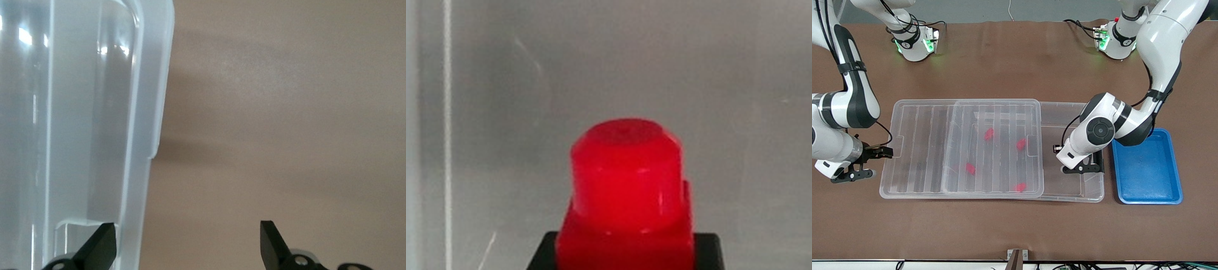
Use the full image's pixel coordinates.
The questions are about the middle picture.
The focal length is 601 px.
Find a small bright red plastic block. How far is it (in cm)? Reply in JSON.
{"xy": [622, 258], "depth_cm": 13.0}
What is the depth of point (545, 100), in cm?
26.5
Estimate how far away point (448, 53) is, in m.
0.258
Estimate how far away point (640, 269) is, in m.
0.130
